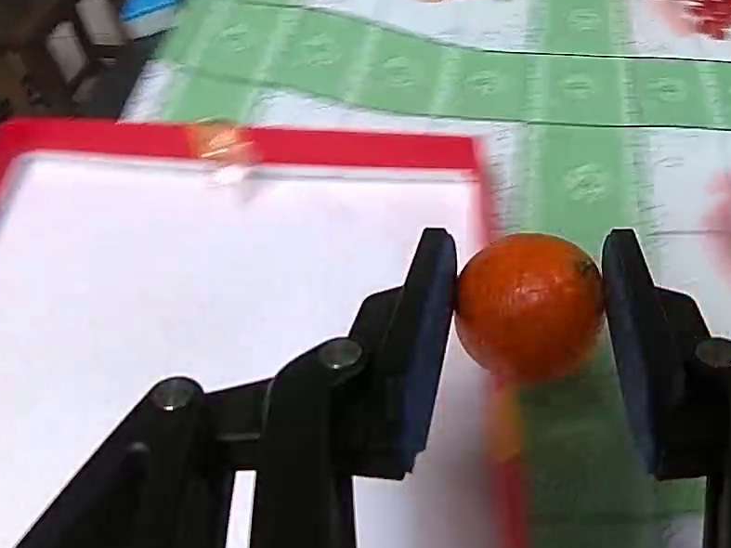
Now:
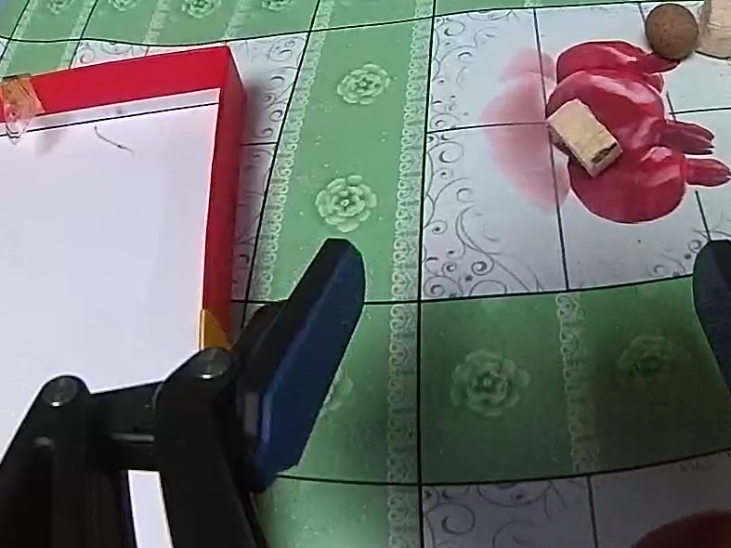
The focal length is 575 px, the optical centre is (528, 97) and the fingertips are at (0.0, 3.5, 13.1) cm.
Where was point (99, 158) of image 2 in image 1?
[316, 216]
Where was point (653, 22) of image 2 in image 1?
out of view
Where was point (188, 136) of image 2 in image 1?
[415, 207]
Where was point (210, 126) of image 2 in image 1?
[457, 206]
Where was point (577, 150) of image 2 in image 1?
out of view
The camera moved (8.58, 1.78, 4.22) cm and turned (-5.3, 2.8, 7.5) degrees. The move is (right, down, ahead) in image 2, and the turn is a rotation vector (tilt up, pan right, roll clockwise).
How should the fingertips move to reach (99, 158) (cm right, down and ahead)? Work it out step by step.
Same point in image 1: (316, 216)
Lens distortion: too large to triangulate
Depth by eye ≈ 19.5 cm
Right of the camera ≈ -18.4 cm
Down from the camera ≈ 2.6 cm
From the fingertips = (right, down, depth) − fingertips = (-18.4, 2.6, 19.5) − (0.0, 3.5, 13.1) = (-18.4, -0.9, 6.4) cm
Between the fingers? no
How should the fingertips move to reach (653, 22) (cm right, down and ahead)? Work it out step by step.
Same point in image 1: out of view, so can't triangulate
Depth by eye ≈ 23.1 cm
Right of the camera = (x − centre x) × depth / focal length = (653 − 528) × 23.1 / 575 = 5.0 cm
Down from the camera = (y − centre y) × depth / focal length = (22 − 97) × 23.1 / 575 = -3.0 cm
From the fingertips = (right, down, depth) − fingertips = (5.0, -3.0, 23.1) − (0.0, 3.5, 13.1) = (5.0, -6.5, 10.0) cm
Between the fingers? no
